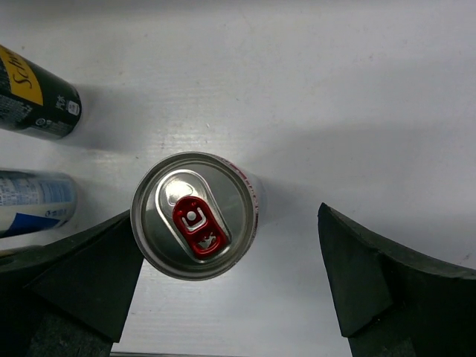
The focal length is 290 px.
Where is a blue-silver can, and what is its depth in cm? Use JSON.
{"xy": [39, 201], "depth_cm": 21.6}
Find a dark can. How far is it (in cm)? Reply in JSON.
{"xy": [40, 104], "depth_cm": 21.5}
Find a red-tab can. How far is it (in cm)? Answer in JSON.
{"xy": [197, 204], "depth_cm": 11.5}
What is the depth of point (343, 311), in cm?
11.1
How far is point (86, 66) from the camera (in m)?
0.269
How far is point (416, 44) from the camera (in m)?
0.237
